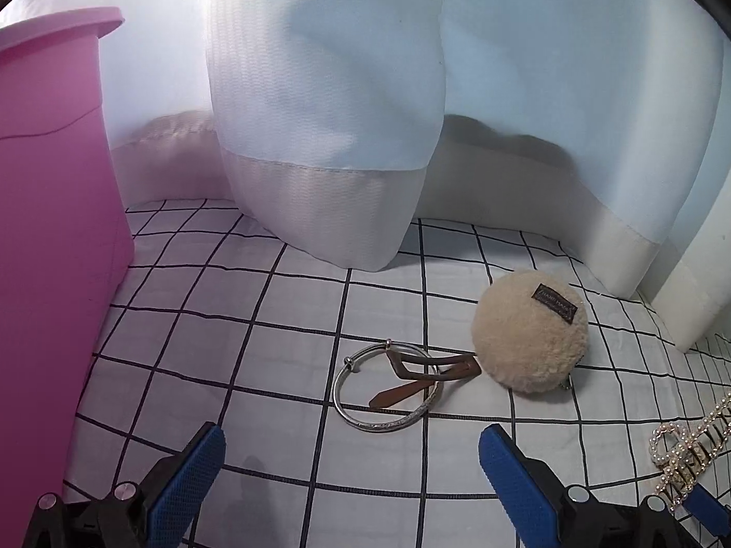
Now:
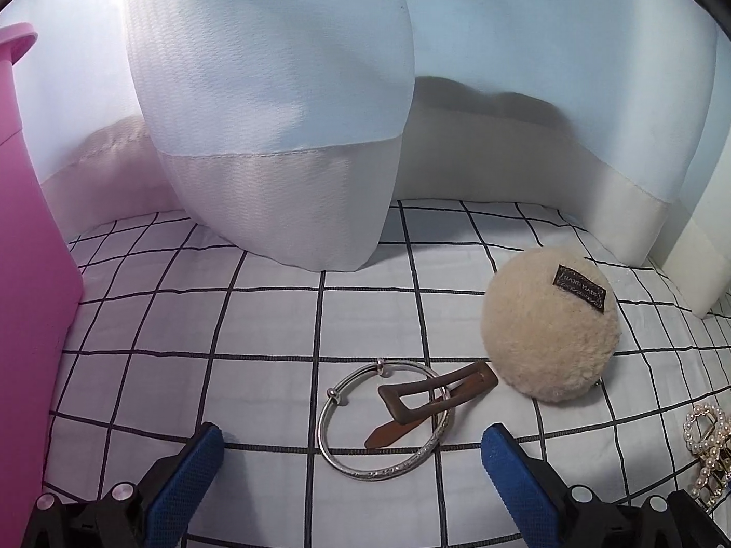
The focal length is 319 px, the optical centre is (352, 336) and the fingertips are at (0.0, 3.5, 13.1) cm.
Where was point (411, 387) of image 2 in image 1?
[410, 358]
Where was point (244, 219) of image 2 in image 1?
[291, 218]
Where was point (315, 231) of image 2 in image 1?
[348, 235]
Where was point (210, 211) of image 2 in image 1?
[262, 206]
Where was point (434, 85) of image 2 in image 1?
[460, 122]
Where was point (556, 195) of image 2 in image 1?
[557, 228]
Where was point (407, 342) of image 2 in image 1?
[411, 332]
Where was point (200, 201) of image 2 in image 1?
[255, 197]
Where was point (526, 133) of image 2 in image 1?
[535, 171]
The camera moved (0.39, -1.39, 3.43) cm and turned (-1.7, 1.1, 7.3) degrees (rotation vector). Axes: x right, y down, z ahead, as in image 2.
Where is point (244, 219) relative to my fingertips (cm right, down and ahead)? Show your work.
In image 1: (291, 218)
Lens distortion: too large to triangulate
Depth ≈ 14.4 cm
Right of the camera ≈ -5.3 cm
Down from the camera ≈ -5.8 cm
From the fingertips = (right, down, depth) - fingertips = (-5.3, -5.8, 14.4) - (0.0, 3.5, 13.1) = (-5.3, -9.3, 1.3) cm
Between the fingers? no
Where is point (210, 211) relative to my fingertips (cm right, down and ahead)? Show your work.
In image 1: (262, 206)
Lens distortion: too large to triangulate
Depth ≈ 15.1 cm
Right of the camera ≈ -7.7 cm
Down from the camera ≈ -6.8 cm
From the fingertips = (right, down, depth) - fingertips = (-7.7, -6.8, 15.1) - (0.0, 3.5, 13.1) = (-7.7, -10.3, 2.0) cm
Between the fingers? no
